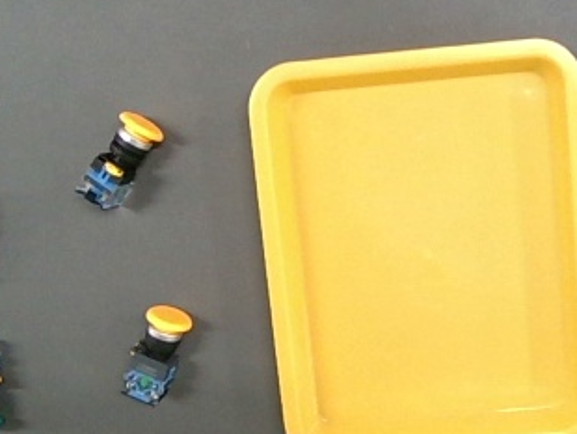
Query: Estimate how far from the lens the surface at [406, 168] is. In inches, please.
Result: 23.4 inches
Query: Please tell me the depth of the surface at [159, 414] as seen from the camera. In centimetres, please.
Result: 66.4 centimetres
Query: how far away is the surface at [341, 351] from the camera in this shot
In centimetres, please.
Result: 62.2 centimetres
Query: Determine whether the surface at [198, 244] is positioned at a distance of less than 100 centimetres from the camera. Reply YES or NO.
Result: YES
